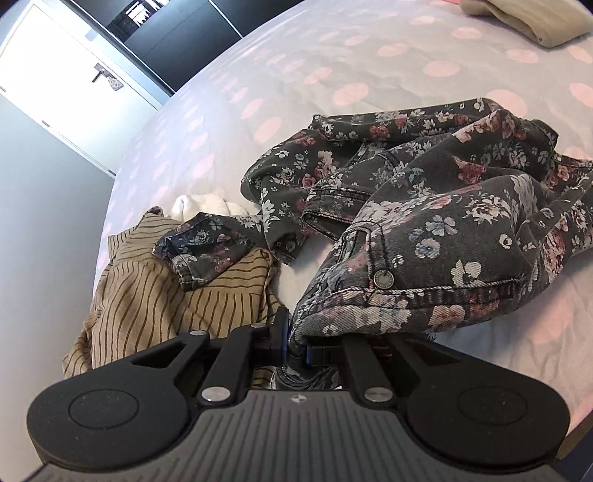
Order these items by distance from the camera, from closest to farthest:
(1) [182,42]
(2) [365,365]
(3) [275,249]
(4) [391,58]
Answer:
(2) [365,365], (3) [275,249], (4) [391,58], (1) [182,42]

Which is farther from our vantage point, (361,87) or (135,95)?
(135,95)

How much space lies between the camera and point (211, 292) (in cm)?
28.5

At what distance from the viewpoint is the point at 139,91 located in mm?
1667

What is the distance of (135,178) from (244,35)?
1.685 m

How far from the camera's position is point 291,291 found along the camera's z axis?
286 mm

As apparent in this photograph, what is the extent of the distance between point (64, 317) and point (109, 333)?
1.432 m

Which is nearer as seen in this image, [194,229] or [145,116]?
[194,229]

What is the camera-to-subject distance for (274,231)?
25.8cm

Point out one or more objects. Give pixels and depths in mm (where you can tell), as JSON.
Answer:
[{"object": "tan striped shirt", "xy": [148, 289], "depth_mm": 243}, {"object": "dark grey floral-print denim jeans", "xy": [437, 223]}]

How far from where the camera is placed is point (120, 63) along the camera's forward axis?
1.429 metres

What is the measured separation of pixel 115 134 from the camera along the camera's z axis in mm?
1824

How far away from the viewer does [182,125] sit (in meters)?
0.809

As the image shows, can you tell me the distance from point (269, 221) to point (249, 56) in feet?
2.976

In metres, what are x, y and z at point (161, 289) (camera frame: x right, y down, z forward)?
(-0.134, 0.040, 0.249)

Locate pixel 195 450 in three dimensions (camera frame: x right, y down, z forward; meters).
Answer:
(-0.019, 0.039, 0.040)

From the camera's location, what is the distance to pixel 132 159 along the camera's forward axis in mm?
1026

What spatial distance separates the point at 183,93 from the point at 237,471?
1379 mm
